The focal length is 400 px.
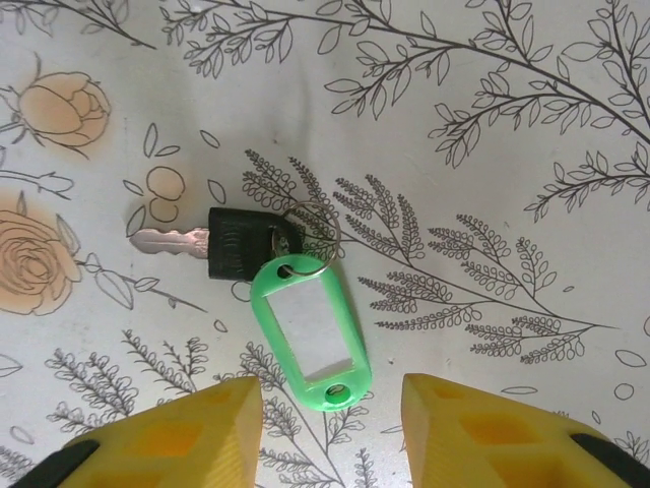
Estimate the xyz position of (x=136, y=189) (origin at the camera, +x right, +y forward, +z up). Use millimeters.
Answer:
(-45, 93, 13)

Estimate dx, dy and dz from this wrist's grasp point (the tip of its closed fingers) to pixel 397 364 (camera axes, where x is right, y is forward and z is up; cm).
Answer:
(1.8, 1.7, 0.2)

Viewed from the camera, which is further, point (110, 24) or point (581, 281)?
point (581, 281)

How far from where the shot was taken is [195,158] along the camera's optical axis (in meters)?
0.092

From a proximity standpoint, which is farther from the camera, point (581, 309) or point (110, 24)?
point (581, 309)

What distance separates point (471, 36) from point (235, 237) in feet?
0.234

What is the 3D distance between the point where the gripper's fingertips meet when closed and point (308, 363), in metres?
0.013

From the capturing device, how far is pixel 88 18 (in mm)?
83

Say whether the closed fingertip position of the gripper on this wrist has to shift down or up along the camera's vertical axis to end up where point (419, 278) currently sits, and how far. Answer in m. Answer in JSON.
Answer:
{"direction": "up", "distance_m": 0.027}

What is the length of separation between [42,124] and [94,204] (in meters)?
0.020

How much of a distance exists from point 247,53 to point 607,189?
0.096 meters

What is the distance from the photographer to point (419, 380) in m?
0.085

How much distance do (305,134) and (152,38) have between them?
0.038m

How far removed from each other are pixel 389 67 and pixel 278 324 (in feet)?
0.218

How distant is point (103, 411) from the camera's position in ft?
0.353

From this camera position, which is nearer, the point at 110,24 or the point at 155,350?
the point at 110,24

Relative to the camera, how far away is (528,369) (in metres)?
0.114

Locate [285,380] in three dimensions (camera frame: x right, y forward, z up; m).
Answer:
(-0.012, 0.109, -0.038)

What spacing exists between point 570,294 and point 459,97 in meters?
0.063

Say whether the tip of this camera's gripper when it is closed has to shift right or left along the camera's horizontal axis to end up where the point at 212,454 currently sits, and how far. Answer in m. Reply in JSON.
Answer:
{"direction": "left", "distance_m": 0.019}

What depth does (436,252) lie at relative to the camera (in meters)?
0.103

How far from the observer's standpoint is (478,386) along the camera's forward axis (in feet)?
0.376

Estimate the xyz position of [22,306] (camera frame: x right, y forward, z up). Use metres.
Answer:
(-0.077, 0.098, -0.016)

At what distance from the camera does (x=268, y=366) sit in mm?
108

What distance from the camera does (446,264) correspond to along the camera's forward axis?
0.104m
